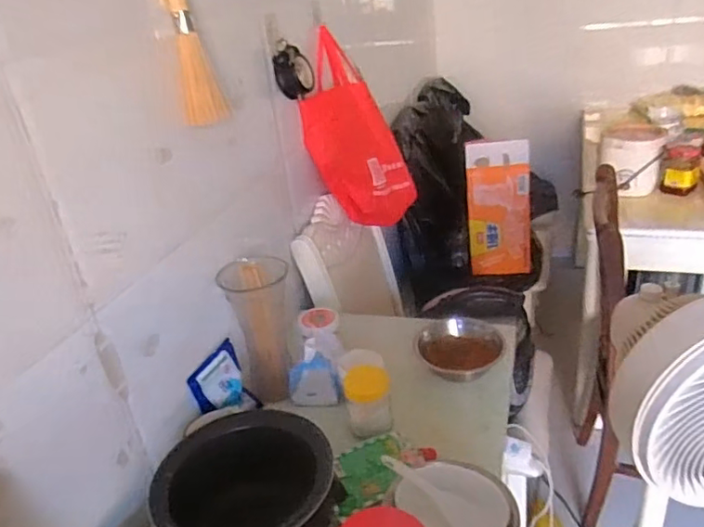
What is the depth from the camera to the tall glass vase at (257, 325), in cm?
102.8
